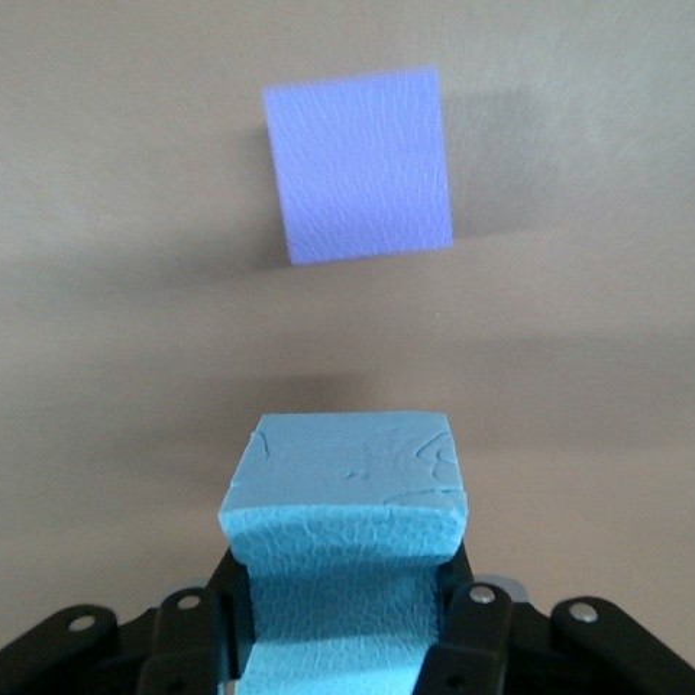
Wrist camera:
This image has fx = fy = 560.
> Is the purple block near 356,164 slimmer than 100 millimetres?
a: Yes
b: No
a
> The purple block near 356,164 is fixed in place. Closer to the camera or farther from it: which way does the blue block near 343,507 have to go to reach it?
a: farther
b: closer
a
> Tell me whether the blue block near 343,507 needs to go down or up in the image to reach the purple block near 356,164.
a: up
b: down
a
